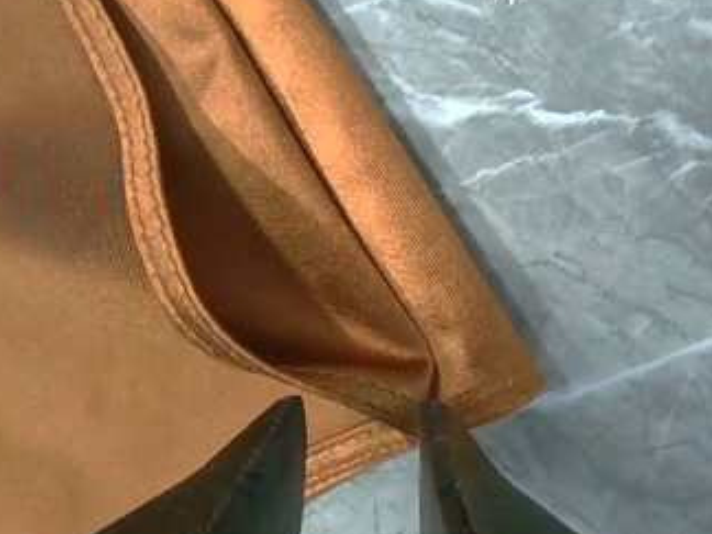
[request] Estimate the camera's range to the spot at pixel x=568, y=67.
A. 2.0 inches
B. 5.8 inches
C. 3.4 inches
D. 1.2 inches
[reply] B
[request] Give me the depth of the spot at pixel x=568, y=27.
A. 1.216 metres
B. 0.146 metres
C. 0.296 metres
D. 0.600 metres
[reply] B
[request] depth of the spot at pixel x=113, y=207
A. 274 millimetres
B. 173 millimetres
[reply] B
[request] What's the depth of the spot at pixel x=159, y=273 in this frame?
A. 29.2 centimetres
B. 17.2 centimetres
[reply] B
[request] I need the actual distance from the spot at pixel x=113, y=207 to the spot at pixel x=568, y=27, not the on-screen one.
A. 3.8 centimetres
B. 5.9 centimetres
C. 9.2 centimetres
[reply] C
